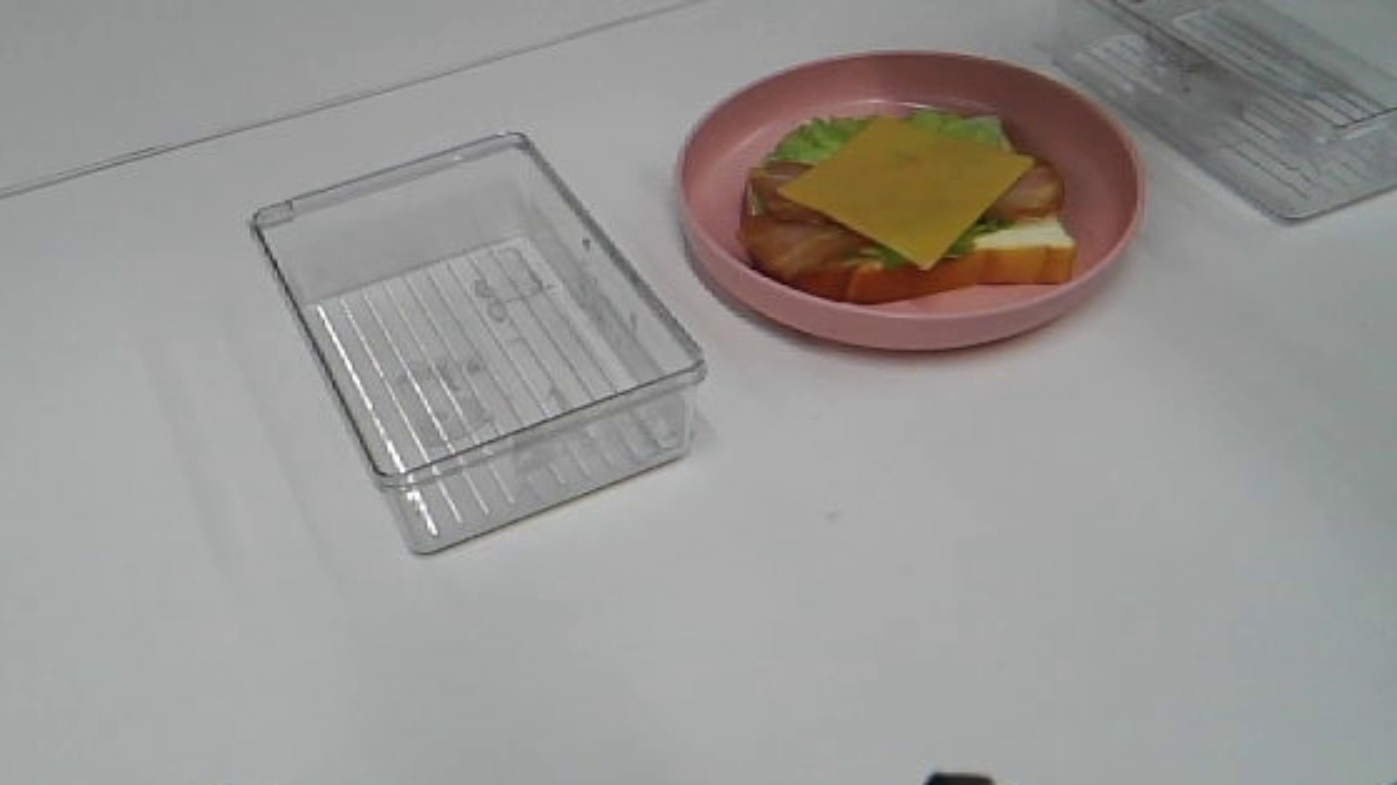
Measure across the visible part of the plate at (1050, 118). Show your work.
Actual size ≈ 20.4 cm
Edges: (678, 201), (1140, 201)
Size in the image = 1140 - 678 = 462 px
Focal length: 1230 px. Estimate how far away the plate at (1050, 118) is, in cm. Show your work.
Distance = focal length × actual size / size in the image = 1230 × 20.4 / 462 = 54.3 cm
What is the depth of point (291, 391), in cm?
54.3
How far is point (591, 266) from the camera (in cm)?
54.0
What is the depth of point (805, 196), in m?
0.546
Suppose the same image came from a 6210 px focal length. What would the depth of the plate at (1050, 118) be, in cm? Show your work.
Distance = focal length × actual size / size in the image = 6210 × 20.4 / 462 = 274.2 cm
